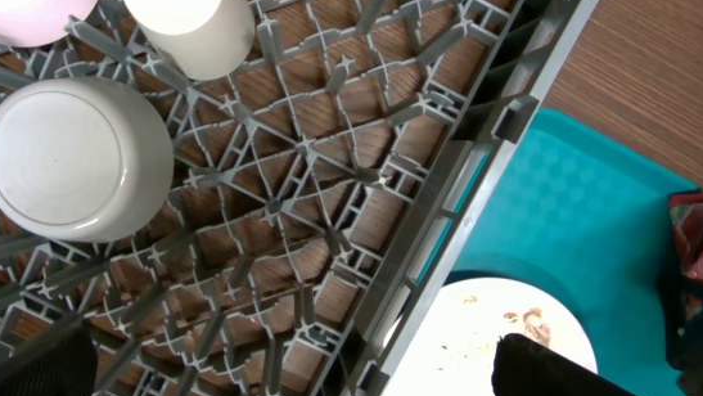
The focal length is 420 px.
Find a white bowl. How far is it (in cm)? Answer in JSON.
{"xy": [77, 145], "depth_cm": 25.0}
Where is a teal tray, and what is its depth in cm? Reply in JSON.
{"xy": [571, 234], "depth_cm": 35.2}
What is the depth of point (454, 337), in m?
0.351
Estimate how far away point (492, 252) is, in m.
0.352
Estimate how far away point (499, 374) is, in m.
0.095
